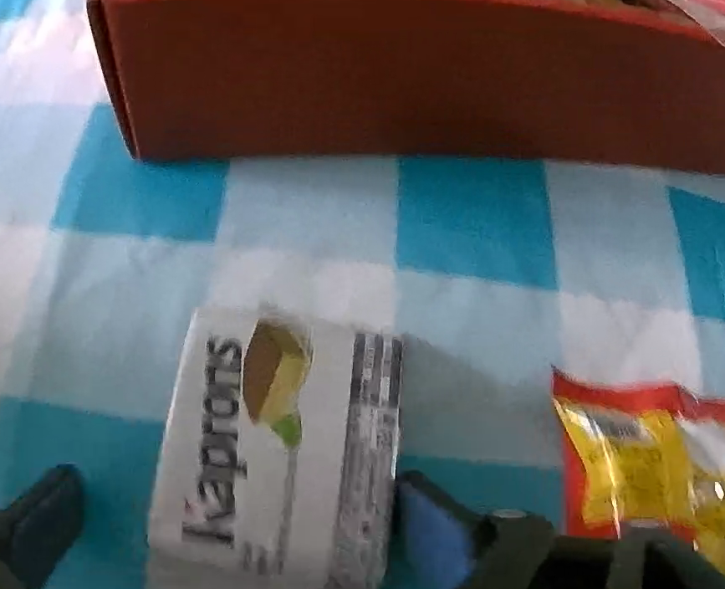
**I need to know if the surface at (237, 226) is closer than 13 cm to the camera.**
No

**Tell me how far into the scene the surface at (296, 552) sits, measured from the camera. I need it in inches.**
Measured from the camera, the surface at (296, 552) is 5.4 in away.

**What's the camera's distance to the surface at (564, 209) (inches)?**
In this image, the depth of the surface at (564, 209) is roughly 8.5 in.

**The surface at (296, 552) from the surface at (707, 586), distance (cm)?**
Taking depth into account, the surface at (296, 552) and the surface at (707, 586) are 9.2 cm apart.

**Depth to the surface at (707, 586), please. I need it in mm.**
The estimated depth of the surface at (707, 586) from the camera is 77 mm.

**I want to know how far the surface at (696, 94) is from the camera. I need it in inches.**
The surface at (696, 94) lies at roughly 7.7 in from the camera.

